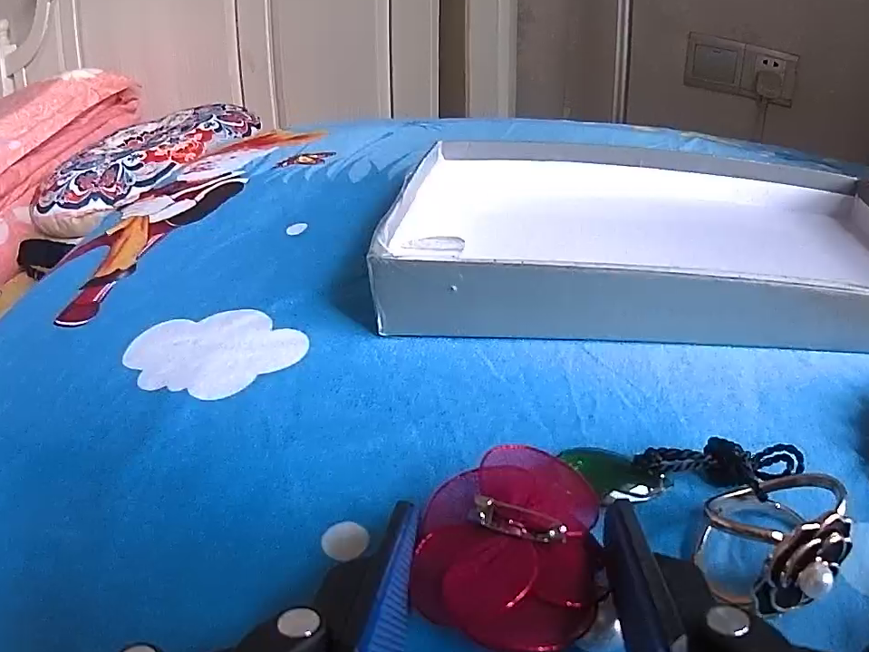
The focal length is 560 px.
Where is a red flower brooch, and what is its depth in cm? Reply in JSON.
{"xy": [508, 559], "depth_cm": 10.6}
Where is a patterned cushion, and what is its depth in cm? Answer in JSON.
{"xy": [136, 158], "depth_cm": 55.1}
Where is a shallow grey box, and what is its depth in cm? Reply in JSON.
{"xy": [498, 239], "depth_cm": 26.2}
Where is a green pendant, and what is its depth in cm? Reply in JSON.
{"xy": [609, 472], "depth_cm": 15.2}
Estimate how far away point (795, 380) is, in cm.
19.4
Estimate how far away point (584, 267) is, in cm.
19.1
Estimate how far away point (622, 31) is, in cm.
66.8
